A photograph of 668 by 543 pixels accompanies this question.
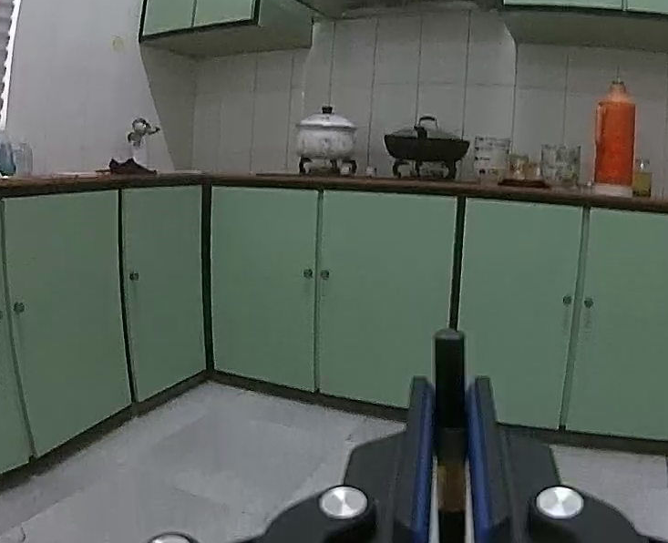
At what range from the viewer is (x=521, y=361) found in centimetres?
160.5

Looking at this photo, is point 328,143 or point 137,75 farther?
point 137,75

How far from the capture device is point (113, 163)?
181.8cm

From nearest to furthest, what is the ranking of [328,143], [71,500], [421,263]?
[71,500] < [421,263] < [328,143]

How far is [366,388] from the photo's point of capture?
6.096ft

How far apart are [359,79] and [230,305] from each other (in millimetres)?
1065

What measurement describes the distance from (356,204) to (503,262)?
49.4 cm

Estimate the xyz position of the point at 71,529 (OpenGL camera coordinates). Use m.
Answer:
(-0.665, -0.608, -1.152)

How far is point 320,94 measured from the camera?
2.36 meters

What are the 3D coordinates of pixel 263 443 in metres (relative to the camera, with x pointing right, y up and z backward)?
(-0.230, -0.524, -1.676)

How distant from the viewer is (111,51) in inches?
83.18

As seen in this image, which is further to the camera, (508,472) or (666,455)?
(666,455)

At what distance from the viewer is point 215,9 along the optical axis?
2034 mm

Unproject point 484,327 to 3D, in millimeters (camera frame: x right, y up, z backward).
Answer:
(449, -170, -1641)

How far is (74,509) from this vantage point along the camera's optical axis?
1.24 meters

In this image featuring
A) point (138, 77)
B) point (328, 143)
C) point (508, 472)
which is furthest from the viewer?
point (138, 77)

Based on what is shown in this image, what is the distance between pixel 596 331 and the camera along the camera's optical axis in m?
1.49

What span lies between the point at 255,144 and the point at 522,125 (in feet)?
3.94

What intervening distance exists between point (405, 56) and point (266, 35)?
58.7 centimetres

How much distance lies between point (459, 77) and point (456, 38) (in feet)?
0.55

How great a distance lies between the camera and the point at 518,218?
154.3cm

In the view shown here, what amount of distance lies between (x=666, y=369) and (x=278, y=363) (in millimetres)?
1300
